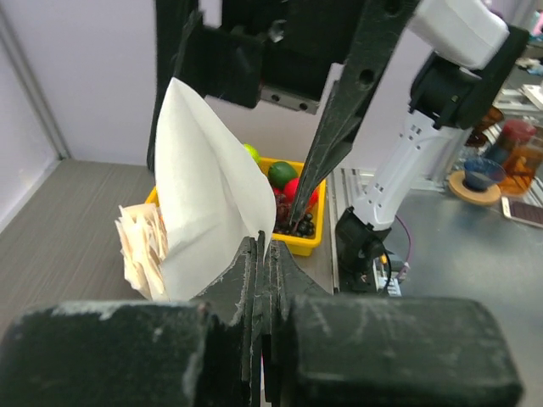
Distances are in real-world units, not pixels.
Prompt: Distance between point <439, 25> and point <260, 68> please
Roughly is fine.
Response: 23 cm

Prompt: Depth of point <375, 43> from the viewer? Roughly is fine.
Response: 16 cm

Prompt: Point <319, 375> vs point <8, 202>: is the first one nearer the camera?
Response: yes

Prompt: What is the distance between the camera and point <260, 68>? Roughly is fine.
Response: 20 cm

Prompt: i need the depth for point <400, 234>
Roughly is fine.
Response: 75 cm

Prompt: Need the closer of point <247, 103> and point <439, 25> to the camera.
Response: point <247, 103>

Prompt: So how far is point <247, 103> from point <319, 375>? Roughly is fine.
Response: 21 cm

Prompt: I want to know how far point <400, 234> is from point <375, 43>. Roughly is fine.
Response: 66 cm

